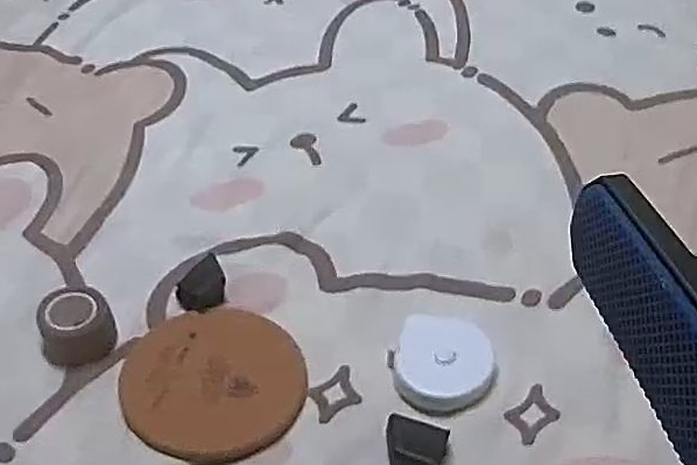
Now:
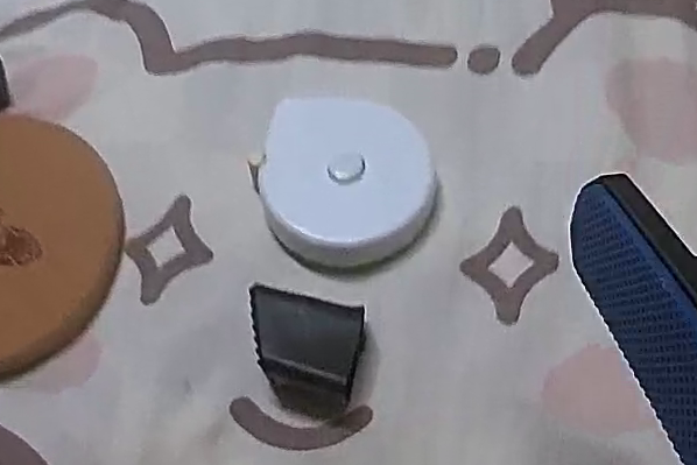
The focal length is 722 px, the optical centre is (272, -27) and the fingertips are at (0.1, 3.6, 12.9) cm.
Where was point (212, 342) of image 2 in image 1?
[360, 446]
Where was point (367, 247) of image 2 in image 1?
[453, 399]
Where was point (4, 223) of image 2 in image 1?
[232, 373]
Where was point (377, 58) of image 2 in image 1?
[466, 293]
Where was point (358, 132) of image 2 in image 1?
[453, 337]
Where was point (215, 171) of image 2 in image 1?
[365, 353]
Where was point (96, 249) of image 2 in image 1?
[291, 392]
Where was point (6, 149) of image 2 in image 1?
[229, 329]
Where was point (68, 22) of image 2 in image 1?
[264, 250]
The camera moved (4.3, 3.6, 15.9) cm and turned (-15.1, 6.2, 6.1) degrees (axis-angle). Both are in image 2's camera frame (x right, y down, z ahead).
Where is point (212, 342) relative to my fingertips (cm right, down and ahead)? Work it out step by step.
Match in image 1: (360, 446)
Lens distortion: too large to triangulate
Depth ≈ 17.8 cm
Right of the camera ≈ -1.6 cm
Down from the camera ≈ 10.1 cm
Offset = (right, down, depth) − fingertips = (-1.6, 10.1, 17.8) − (0.1, 3.6, 12.9) = (-1.7, 6.5, 4.9) cm
Would the fingertips close on that exact spot? no
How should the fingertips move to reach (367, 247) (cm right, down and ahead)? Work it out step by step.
Match in image 1: (453, 399)
Lens distortion: too large to triangulate
Depth ≈ 18.5 cm
Right of the camera ≈ 2.6 cm
Down from the camera ≈ 7.5 cm
Offset = (right, down, depth) − fingertips = (2.6, 7.5, 18.5) − (0.1, 3.6, 12.9) = (2.5, 3.9, 5.6) cm
Would the fingertips close on that exact spot? no
